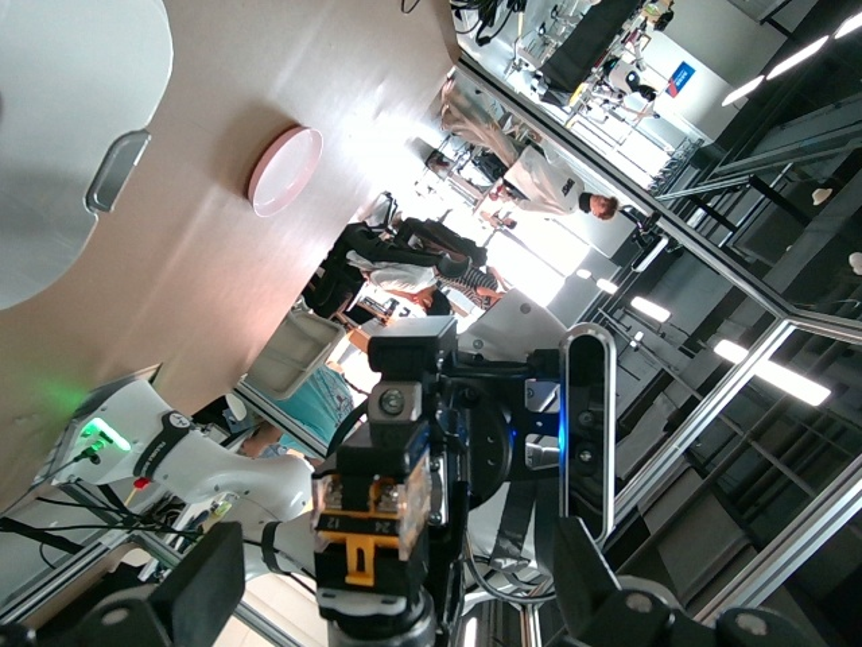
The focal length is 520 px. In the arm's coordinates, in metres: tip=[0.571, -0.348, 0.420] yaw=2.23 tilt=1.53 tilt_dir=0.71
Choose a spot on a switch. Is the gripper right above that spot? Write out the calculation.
Switch: pixel (379, 519)
Where the gripper would land: left of the image
Offset right in the image ~ -0.015 m (measured in the arm's xy plane; from this camera angle, the point appears right of the landing spot)
Offset up in the image ~ -0.032 m
Image right, in the arm's axes = (cos(yaw), sin(yaw)) = (cos(2.23), sin(2.23)) = (-0.612, 0.790)
Image up, in the arm's axes = (-sin(yaw), cos(yaw)) = (-0.790, -0.612)
Move = offset right * image right + offset up * image up = -0.015 * (-0.612, 0.790) + (-0.032) * (-0.790, -0.612) = (0.034, 0.008) m
Target = tip + move = (0.571, -0.348) + (0.034, 0.008) = (0.605, -0.340) m
Length of the move = sqrt(0.034**2 + 0.008**2) = 0.035 m
Lined up (within 0.02 m)? 0.035 >= 0.02, so no
